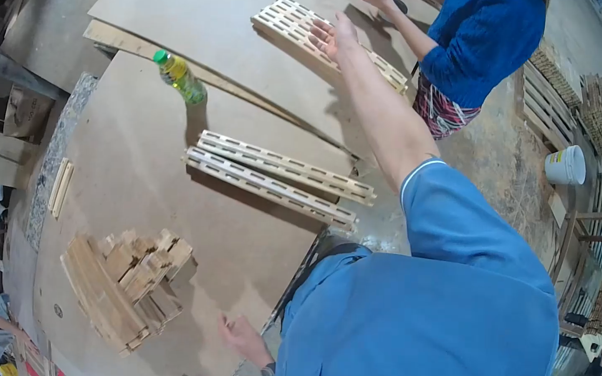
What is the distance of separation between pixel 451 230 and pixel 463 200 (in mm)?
36

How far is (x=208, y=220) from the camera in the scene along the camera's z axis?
59.3 cm

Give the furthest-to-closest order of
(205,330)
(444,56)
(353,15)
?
(353,15) > (205,330) > (444,56)

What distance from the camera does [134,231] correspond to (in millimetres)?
547

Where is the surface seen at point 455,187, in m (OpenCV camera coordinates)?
(0.160, 0.000, 0.230)

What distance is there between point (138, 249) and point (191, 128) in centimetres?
33.6

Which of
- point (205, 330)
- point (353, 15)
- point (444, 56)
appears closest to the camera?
point (444, 56)

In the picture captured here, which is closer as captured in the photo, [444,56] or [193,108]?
[444,56]

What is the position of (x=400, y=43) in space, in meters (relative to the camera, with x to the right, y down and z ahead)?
(0.305, -0.431, 0.640)

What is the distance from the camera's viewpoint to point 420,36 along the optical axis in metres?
0.478

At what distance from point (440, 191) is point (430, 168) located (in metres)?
0.031

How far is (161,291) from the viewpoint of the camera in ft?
1.627

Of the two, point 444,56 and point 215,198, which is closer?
point 444,56

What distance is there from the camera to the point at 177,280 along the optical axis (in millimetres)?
587

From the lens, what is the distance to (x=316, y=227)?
615mm

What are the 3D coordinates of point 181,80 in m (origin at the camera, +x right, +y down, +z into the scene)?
(-0.261, -0.236, 0.482)

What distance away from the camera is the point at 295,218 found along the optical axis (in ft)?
2.002

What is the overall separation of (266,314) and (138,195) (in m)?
0.470

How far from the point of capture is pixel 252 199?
602 millimetres

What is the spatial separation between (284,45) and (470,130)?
160.6 cm

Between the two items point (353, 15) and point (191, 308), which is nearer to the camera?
point (191, 308)

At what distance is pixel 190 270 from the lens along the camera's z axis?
0.589 metres

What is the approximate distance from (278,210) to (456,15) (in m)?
0.607
